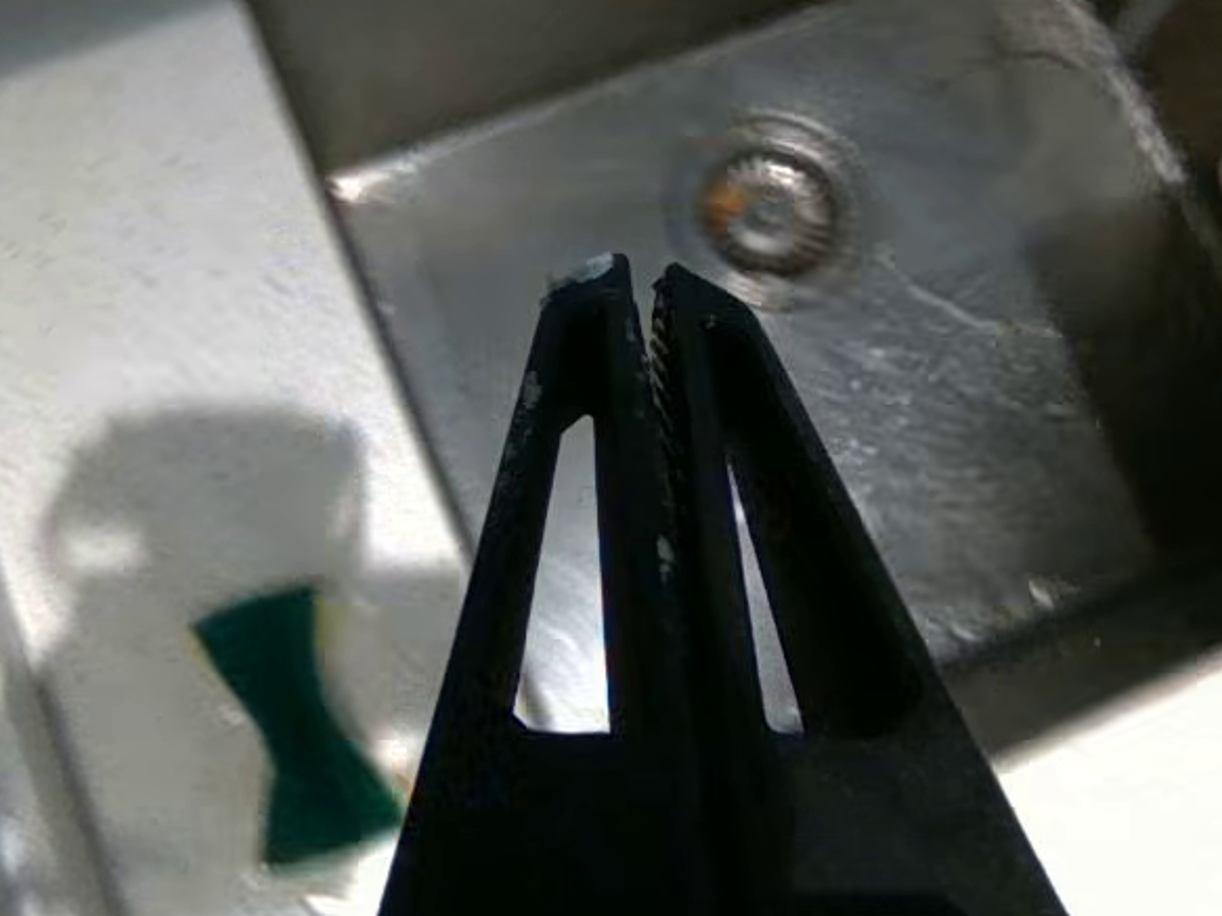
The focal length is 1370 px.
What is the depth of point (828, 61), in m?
0.82
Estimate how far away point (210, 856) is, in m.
0.47
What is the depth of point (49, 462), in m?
0.51
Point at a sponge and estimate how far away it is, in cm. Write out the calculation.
Position in the image: (334, 808)
Opposite edges: (259, 597), (336, 849)
Size in pixels = √((336 − 259)² + (849 − 597)²) = 264 px
Physical size ≈ 9.1 cm
Depth = focal length × physical size ÷ size in pixels = 1370 × 9.1 ÷ 264 = 47.2 cm
